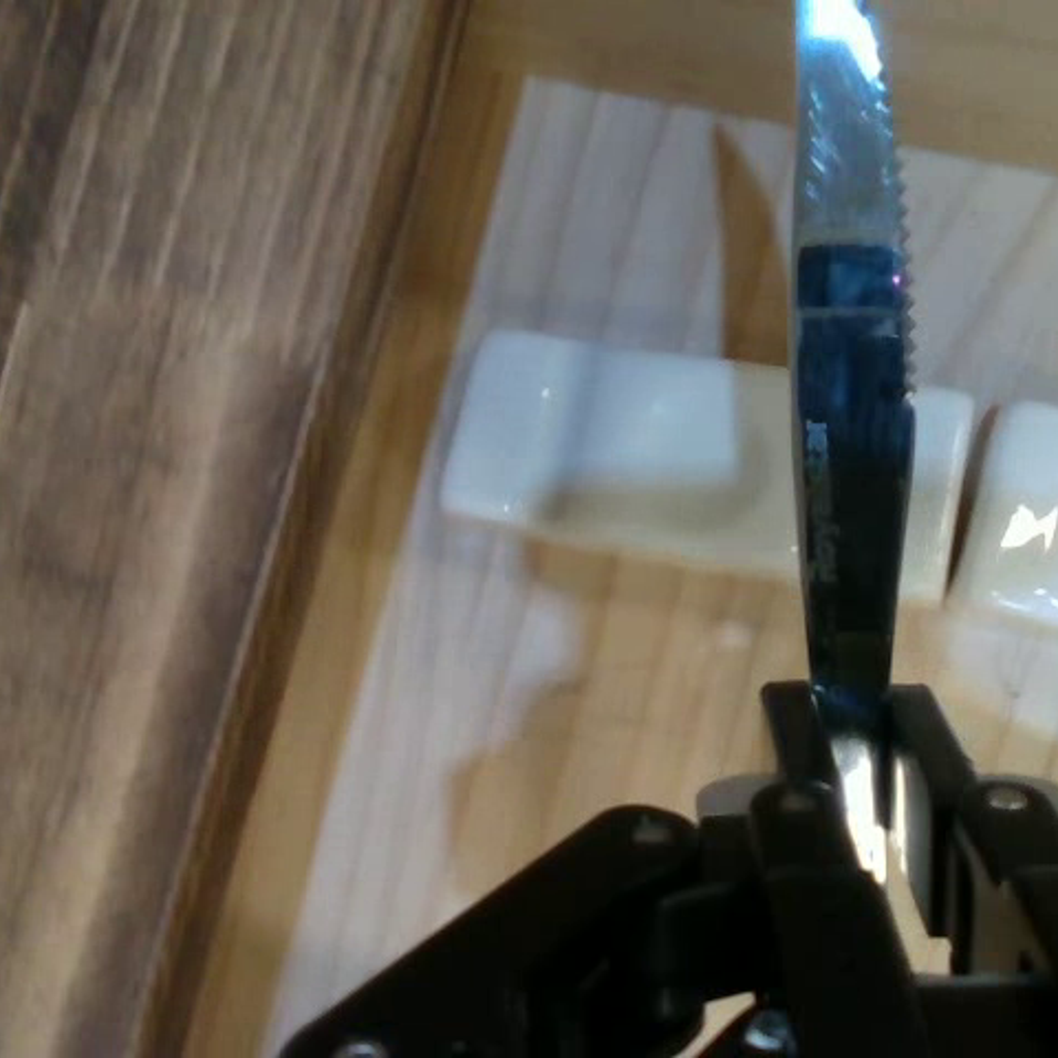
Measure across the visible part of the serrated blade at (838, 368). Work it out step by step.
Actual size ~ 1.3 cm
Opposite edges: (794, 370), (906, 367)
Size in pixels = sqrt((906 - 794)**2 + (370 - 367)**2) = 112 px
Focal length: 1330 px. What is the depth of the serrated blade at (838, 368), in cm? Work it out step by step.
Depth = focal length * actual size / size in pixels = 1330 * 1.3 / 112 = 15.4 cm
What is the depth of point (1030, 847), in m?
0.127
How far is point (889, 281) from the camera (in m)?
0.154
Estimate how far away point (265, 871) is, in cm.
29.9
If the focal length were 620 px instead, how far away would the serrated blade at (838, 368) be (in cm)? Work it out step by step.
Depth = focal length * actual size / size in pixels = 620 * 1.3 / 112 = 7.2 cm
